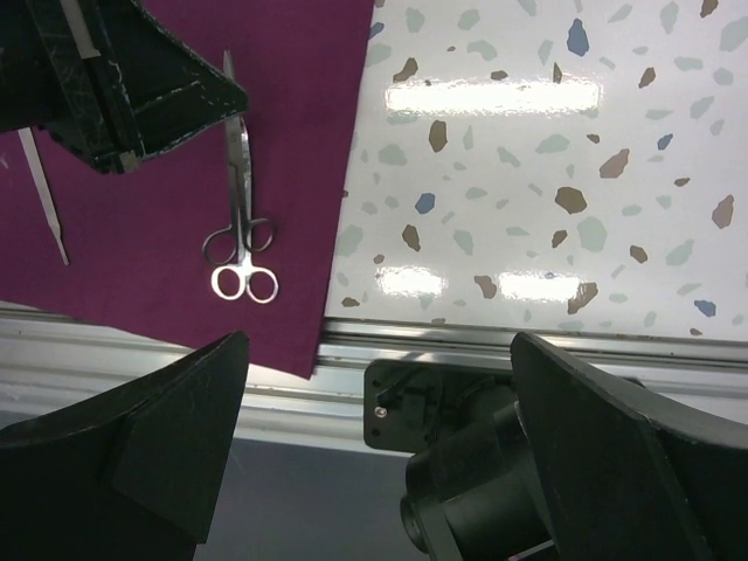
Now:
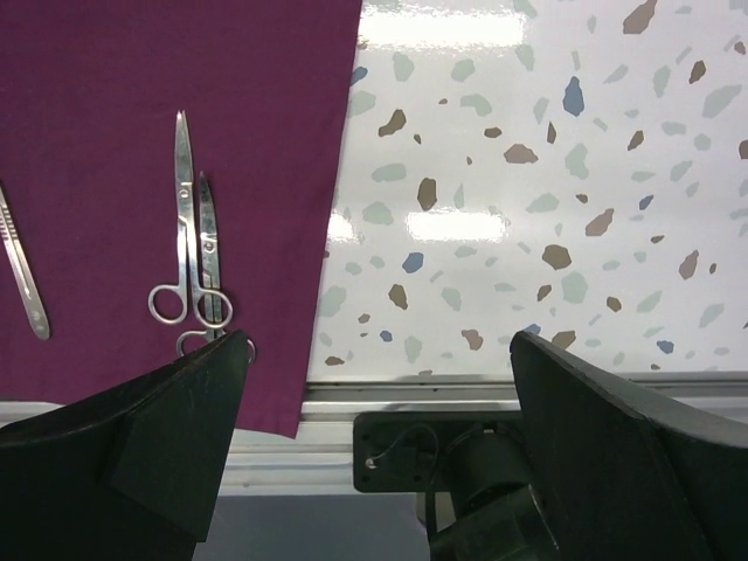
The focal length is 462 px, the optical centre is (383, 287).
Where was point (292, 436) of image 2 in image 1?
[308, 378]
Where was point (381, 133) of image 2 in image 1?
[395, 80]
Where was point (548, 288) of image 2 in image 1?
[563, 233]
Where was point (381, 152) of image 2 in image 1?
[396, 97]
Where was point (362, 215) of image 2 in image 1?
[378, 157]
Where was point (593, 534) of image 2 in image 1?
on the gripper
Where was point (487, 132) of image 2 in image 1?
[494, 75]
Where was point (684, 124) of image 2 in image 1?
[700, 59]
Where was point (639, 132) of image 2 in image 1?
[650, 69]
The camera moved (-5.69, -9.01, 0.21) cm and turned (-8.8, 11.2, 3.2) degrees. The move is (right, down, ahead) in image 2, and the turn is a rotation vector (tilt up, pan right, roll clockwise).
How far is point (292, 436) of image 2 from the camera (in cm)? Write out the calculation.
Match in image 1: (308, 378)
Lens distortion: small
With the camera's turn undone = (308, 378) rotated by (8.8, -11.2, -3.2) degrees = (217, 315)
Disparity in y = 315 − 436 = -121 px
Pixels from centre = 315 − 287 = 28 px
Depth = (focal length × move down − pixels from centre × move ahead) / disparity = (462 × (-9.01) − 28 × 0.21) / (-121) = (-4162.62 − 5.88) / (-121) = -4168.5 / (-121) = 34.5 cm
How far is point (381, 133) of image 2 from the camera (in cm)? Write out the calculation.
Match in image 1: (395, 80)
Lens distortion: small
With the camera's turn undone = (395, 80) rotated by (8.8, -11.2, -3.2) degrees = (286, -15)
Disparity in y = -15 − 133 = -148 px
Pixels from centre = -15 − 287 = -302 px
Depth = (focal length × move down − pixels from centre × move ahead) / disparity = (462 × (-9.01) − (-302) × 0.21) / (-148) = (-4162.62 − (-63.42)) / (-148) = -4099.2 / (-148) = 27.7 cm
